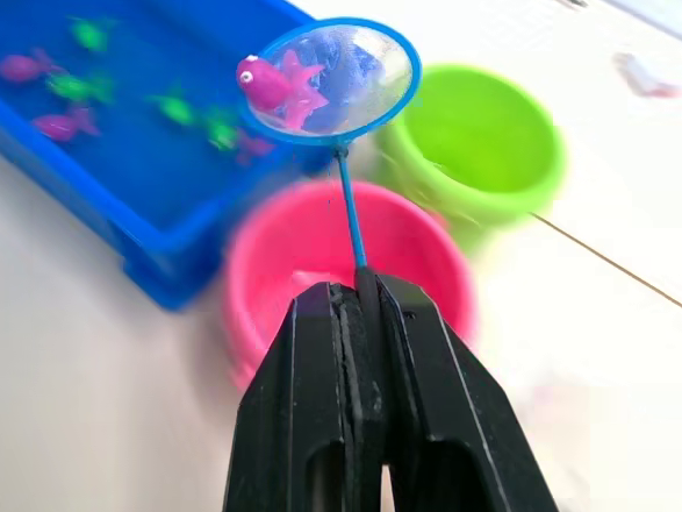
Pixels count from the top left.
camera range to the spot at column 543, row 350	0.29 m
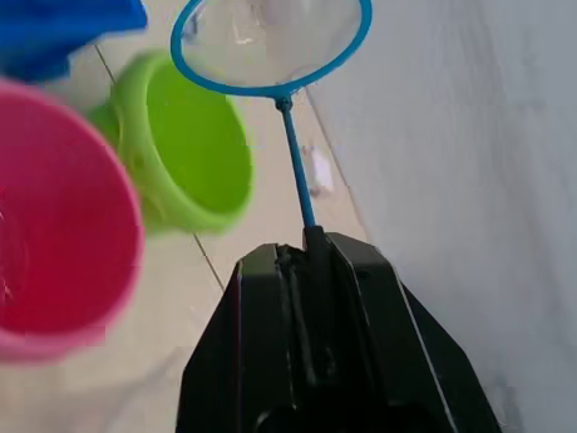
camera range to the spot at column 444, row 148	0.71 m
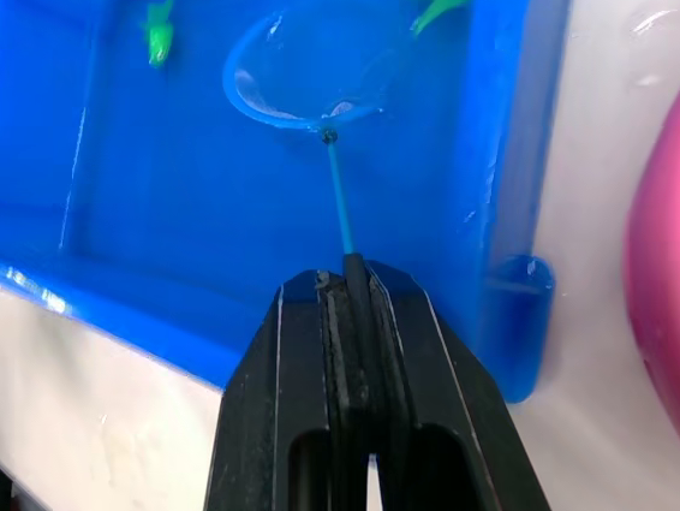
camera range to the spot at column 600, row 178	0.13 m
